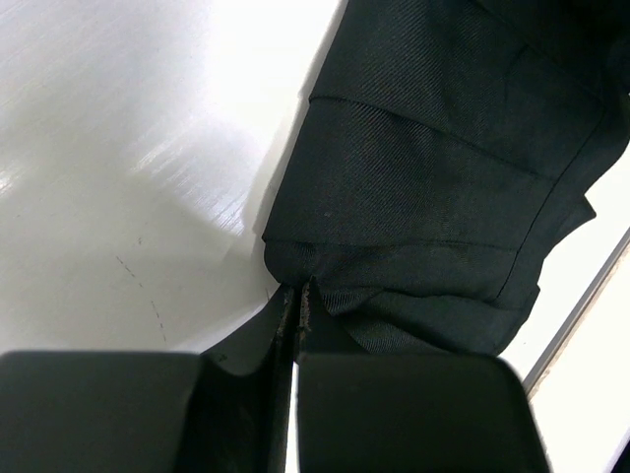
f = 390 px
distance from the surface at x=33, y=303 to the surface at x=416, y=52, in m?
about 0.147 m
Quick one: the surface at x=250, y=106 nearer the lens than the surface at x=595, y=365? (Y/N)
Y
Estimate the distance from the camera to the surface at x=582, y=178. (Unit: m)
about 0.248 m
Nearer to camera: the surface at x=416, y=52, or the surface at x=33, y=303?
the surface at x=33, y=303
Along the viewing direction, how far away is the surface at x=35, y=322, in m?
about 0.107 m
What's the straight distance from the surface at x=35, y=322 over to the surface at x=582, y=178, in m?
about 0.295 m
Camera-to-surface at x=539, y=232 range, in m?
about 0.243 m
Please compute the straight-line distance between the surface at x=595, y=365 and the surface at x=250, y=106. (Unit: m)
about 0.482 m
